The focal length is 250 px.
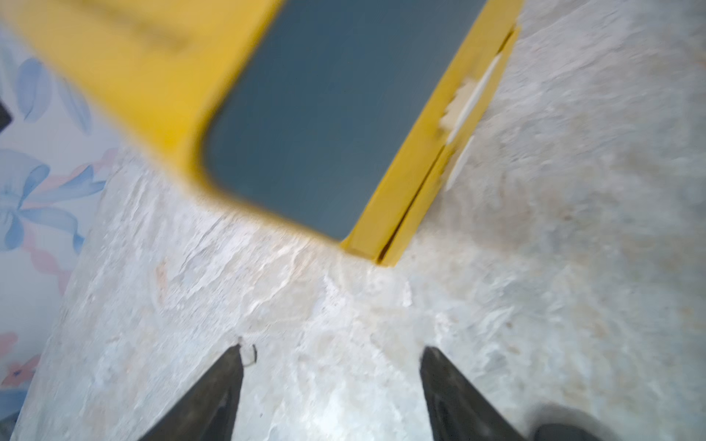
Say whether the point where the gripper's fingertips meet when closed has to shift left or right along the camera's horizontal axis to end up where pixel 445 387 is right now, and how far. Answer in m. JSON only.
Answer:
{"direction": "right", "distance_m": 0.031}

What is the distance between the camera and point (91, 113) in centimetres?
43.9

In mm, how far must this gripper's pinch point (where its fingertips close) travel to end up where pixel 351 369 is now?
162

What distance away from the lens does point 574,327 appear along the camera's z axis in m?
0.188

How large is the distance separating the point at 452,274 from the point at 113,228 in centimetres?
49.3

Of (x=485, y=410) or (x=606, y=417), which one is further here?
(x=606, y=417)

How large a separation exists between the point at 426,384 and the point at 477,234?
0.544ft

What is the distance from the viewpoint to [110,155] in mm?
443

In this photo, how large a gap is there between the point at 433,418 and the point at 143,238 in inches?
16.76

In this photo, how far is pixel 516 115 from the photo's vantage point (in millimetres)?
231

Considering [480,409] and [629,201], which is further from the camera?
[629,201]

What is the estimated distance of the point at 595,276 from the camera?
189mm

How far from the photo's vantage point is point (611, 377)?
176 millimetres

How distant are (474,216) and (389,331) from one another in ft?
0.412

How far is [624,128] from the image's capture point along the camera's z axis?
0.202 metres

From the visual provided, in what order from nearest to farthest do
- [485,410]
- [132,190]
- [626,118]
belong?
[485,410], [626,118], [132,190]

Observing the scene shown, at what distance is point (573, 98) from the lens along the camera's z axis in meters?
0.218

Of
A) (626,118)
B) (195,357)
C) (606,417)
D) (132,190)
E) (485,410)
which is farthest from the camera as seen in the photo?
(132,190)

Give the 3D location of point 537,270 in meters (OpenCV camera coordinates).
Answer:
(0.161, 0.038, 0.202)

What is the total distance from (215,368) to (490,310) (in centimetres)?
21.1

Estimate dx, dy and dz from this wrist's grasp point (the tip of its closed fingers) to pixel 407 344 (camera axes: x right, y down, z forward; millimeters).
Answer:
(59, 54, 127)

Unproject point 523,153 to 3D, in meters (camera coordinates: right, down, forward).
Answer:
(0.165, -0.056, 0.223)

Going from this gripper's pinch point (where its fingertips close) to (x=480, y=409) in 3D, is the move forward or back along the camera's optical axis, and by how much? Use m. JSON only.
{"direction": "back", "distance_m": 0.031}

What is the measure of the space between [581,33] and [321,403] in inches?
15.87

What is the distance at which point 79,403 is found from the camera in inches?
13.11

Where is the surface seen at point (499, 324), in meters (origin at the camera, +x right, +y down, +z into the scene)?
(0.130, 0.080, 0.203)
